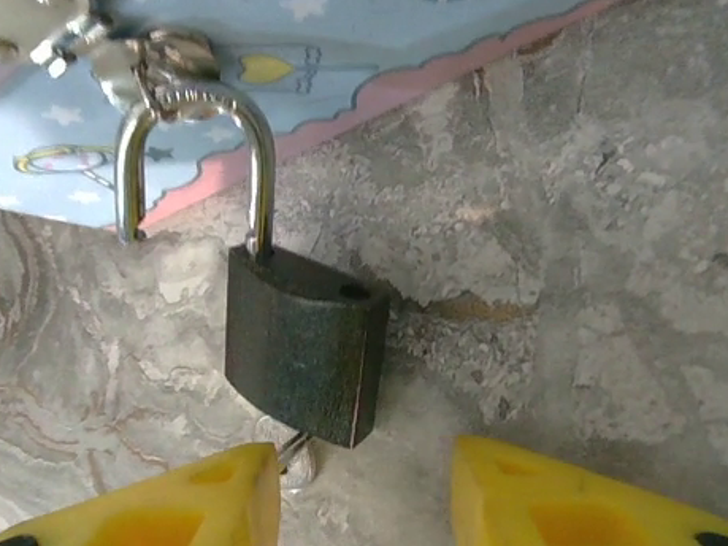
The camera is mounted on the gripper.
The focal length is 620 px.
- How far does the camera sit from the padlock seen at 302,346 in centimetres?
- Roughly 10.0cm.
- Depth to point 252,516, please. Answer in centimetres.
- Roughly 7.7cm.
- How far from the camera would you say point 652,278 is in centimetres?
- Roughly 8.9cm.
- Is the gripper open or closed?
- It is open.
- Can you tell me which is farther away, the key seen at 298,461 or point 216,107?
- The key seen at 298,461.
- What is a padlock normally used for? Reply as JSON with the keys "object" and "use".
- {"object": "padlock", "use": "securing things such as doors, gates or boxes so they can't be opened without a key"}
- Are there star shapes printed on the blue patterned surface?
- Yes, there are stars.
